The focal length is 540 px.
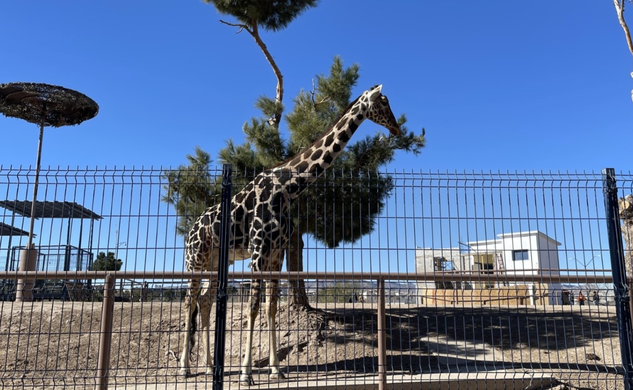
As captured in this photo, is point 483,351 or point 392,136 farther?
point 392,136

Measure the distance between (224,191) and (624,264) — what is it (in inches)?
166

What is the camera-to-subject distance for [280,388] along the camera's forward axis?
5270mm

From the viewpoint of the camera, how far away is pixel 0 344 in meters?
8.76

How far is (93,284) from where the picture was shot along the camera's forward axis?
17.7ft

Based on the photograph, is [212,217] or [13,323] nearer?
[212,217]

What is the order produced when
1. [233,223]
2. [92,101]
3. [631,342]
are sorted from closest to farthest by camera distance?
1. [631,342]
2. [233,223]
3. [92,101]

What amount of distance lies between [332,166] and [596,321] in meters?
6.06

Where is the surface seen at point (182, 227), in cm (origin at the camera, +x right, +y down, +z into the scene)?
(-310, 76, 1244)

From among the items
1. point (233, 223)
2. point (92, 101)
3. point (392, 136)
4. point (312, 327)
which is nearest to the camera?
point (233, 223)

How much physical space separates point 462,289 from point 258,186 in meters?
3.87

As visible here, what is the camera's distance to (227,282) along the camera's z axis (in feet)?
18.0

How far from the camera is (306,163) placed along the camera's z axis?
8.19 m

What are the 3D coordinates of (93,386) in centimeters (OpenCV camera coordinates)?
(-271, 231, 653)

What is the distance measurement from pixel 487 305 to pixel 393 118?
717cm

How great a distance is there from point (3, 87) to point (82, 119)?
2625 mm

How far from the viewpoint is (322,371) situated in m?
6.73

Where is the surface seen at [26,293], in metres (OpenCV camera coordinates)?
(-6.40, 2.18, 11.89)

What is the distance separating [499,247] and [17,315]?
23960 millimetres

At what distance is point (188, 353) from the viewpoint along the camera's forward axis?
6559 millimetres

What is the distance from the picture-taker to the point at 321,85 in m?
11.8

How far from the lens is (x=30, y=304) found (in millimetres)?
11094
